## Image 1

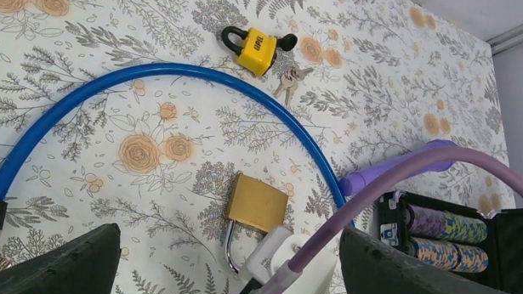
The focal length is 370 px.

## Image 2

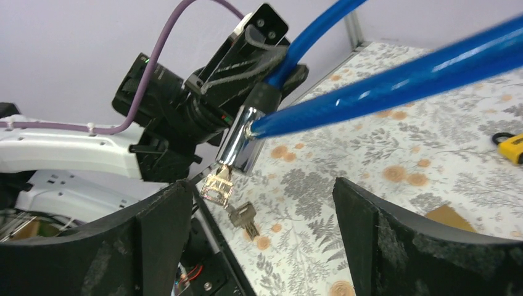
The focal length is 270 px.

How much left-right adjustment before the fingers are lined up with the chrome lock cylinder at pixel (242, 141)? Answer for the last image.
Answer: left: 1.3 cm
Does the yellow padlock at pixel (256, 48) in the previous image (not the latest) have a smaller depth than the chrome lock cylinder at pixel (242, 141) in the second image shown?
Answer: no
